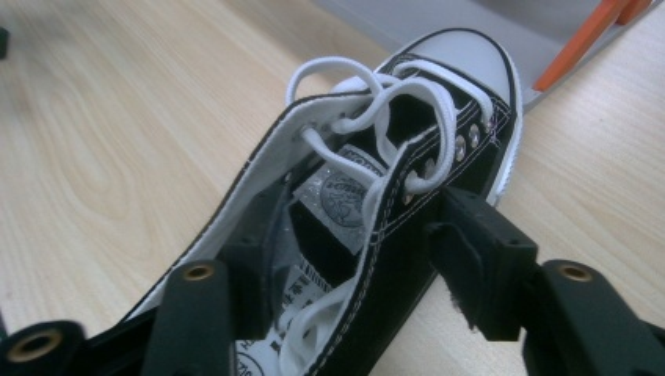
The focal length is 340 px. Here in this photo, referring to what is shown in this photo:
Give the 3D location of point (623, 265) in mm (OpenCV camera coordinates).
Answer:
(149, 40, 173)

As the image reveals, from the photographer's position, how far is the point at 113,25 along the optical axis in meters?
0.281

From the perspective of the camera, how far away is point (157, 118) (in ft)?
0.737

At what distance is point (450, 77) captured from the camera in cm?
14.9

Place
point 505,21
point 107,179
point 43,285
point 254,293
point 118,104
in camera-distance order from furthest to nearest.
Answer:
point 505,21 > point 118,104 > point 107,179 > point 43,285 > point 254,293

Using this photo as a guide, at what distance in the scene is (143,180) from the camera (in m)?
0.199

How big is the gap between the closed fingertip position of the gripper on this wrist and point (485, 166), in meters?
0.069

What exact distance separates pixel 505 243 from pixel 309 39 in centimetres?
24.3

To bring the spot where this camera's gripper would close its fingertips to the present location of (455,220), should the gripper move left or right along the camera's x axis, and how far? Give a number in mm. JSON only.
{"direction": "right", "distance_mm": 22}

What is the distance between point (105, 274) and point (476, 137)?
18.7cm

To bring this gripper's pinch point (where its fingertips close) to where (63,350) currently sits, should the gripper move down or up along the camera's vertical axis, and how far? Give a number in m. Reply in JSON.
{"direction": "down", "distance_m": 0.018}

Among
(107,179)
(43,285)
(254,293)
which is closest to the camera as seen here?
(254,293)

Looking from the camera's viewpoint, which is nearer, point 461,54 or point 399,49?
point 461,54

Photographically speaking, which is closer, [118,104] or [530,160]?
[530,160]

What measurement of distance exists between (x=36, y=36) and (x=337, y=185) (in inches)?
12.05

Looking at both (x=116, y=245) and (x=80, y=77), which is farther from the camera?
(x=80, y=77)

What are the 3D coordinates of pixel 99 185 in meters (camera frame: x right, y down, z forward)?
(-0.135, -0.001, 0.197)

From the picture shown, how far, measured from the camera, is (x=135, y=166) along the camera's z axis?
0.204 meters

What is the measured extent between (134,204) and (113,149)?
0.153 feet

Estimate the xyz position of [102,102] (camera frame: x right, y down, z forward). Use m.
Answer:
(-0.157, -0.059, 0.233)

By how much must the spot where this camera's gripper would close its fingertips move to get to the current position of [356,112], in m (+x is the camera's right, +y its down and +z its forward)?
(0.000, -0.033, 0.008)

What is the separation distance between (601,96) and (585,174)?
7.3cm

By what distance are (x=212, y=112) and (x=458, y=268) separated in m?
0.195

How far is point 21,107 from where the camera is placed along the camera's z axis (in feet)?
0.758

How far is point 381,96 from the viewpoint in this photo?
0.118 metres

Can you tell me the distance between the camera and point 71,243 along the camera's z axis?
7.01 inches

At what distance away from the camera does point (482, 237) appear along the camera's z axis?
0.074 meters
